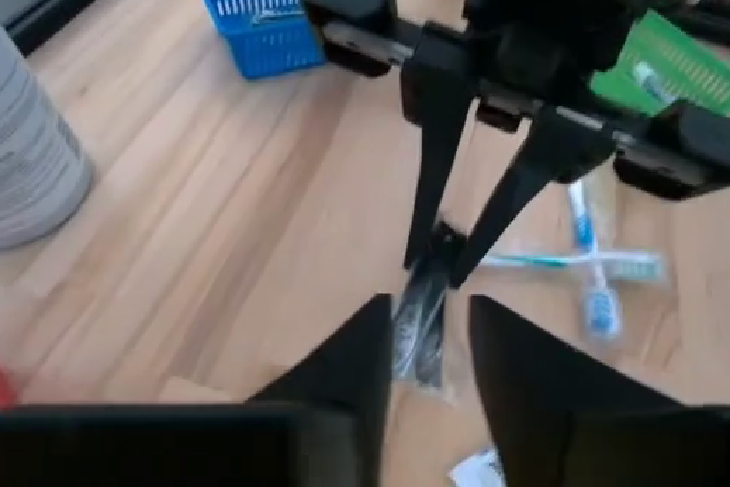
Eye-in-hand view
Report fingertip-to-blue basket at <255, 38> range.
(A) 338 millimetres
(B) 204 millimetres
A

